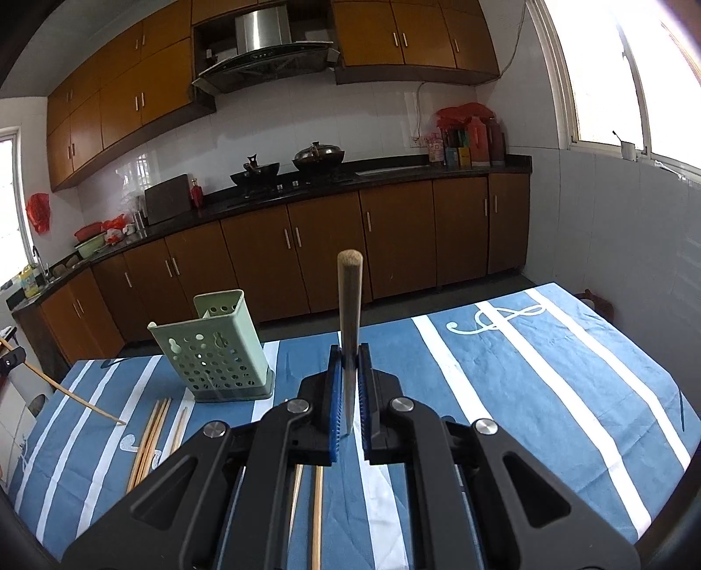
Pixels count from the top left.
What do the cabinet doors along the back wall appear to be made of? Brown wood
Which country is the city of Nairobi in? Nairobi is in Kenya.
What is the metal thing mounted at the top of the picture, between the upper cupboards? A range hood
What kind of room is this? A kitchen
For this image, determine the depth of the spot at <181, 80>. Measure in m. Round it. 1.1 m
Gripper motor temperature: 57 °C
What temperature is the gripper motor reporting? The gripper motor is reporting 57 °C.
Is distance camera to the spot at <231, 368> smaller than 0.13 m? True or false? false
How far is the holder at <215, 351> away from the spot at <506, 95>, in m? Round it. 2.2 m
